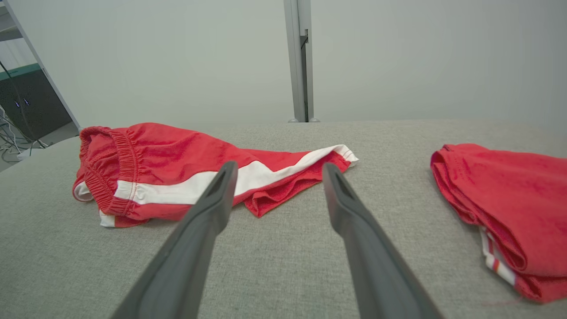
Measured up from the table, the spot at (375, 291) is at 0.107m.
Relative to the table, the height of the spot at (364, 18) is 0.113m.
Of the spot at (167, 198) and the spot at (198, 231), the spot at (198, 231) is higher.
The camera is 0.172m above the table.
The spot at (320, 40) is 0.071m above the table.
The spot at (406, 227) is 0.000m above the table.
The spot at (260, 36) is 0.098m above the table.
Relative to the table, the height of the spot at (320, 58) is 0.026m.
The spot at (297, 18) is 0.129m above the table.
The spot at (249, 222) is 0.000m above the table.
